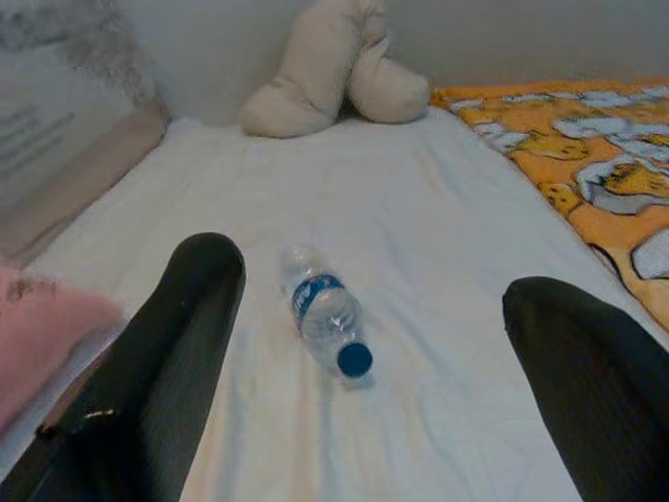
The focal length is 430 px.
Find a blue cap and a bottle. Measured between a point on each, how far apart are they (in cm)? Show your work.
Blue cap: pixel (353, 360), depth: about 35.9 cm
Bottle: pixel (326, 311), depth: about 39.3 cm
Difference in the image plane: about 4.4 cm
Depth difference = 39.3 - 35.9 = 3.4 cm
Total distance = sqrt(difference in the image plane^2 + depth difference^2) = sqrt(4.4^2 + 3.4^2) = 5.6 cm
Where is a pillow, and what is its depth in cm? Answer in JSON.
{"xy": [82, 114], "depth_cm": 82.6}
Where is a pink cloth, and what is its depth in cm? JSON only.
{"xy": [47, 318], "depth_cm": 36.9}
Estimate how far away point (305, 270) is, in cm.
52.1
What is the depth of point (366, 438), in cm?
33.5
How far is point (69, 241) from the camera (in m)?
0.650
